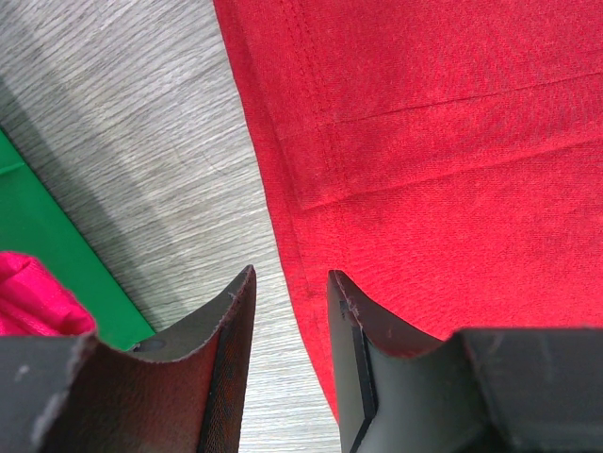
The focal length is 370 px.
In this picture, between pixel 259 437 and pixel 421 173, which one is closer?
pixel 421 173

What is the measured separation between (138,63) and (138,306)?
5.84 inches

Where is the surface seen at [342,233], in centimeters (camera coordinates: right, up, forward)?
(1.9, -0.2, 17.8)

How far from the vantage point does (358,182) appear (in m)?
0.164

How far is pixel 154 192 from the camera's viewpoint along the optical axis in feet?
0.640

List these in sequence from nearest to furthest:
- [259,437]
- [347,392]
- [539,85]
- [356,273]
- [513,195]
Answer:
[347,392] → [539,85] → [513,195] → [356,273] → [259,437]

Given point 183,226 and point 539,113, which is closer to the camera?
point 539,113

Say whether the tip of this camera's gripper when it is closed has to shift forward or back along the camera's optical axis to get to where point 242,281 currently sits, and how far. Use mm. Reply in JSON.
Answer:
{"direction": "back", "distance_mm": 23}

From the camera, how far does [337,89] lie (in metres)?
0.149

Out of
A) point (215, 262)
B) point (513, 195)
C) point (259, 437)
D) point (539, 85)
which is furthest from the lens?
point (259, 437)

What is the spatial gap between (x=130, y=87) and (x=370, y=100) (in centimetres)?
11.1

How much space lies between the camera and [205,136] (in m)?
0.173

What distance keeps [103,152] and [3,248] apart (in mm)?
64

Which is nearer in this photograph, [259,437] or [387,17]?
[387,17]

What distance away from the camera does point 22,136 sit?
7.83 inches

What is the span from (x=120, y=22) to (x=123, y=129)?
0.048 meters

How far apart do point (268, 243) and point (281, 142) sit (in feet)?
0.179

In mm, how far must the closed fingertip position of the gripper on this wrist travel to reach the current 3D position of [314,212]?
39

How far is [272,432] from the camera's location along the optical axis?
0.876 feet

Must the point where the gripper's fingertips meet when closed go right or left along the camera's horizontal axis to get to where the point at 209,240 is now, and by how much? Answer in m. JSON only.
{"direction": "left", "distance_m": 0.047}

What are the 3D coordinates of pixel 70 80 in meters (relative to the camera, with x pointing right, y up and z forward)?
(-0.113, 0.072, 0.177)

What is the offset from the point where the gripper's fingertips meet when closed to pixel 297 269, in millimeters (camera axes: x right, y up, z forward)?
(1, -3, 46)

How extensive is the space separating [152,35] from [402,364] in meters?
0.169

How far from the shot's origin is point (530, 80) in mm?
131

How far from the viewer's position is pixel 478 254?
0.547 feet

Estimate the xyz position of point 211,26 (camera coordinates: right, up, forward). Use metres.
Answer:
(-0.037, 0.083, 0.151)

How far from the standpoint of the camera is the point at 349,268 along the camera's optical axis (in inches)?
7.32
